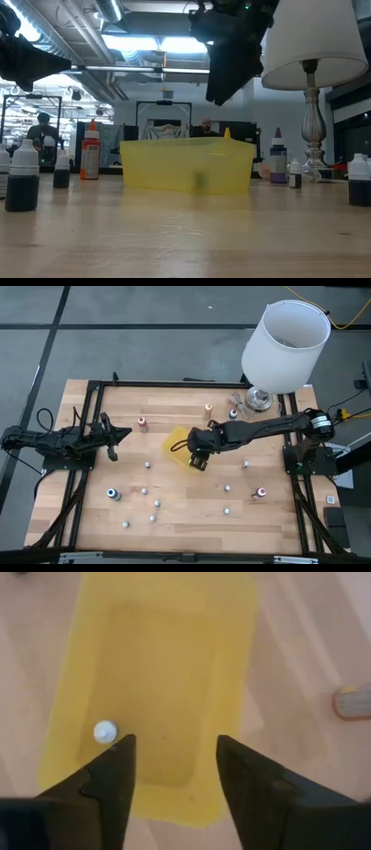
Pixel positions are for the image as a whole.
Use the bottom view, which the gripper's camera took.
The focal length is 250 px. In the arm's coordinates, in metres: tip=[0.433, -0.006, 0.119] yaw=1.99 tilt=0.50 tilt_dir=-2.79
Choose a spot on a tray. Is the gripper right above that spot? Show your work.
Tray: pixel (163, 669)
Where the gripper would land: (163, 748)
Offset right in the image ≈ 0.000 m
Offset up in the image ≈ 0.073 m
Image right, in the arm's axes = (cos(yaw), sin(yaw)) = (cos(1.99), sin(1.99)) = (-0.407, 0.913)
Image up, in the arm's axes = (-sin(yaw), cos(yaw)) = (-0.913, -0.407)
Move = offset right × image right + offset up × image up = 0.000 × (-0.407, 0.913) + 0.073 × (-0.913, -0.407) = (-0.067, -0.030) m
Target = tip + move = (0.433, -0.006) + (-0.067, -0.030) = (0.366, -0.036) m
Distance to move = √((-0.067)² + (-0.030)²) = 0.073 m
Lined up (within 0.02 m)? 0.073 ≥ 0.02, so no
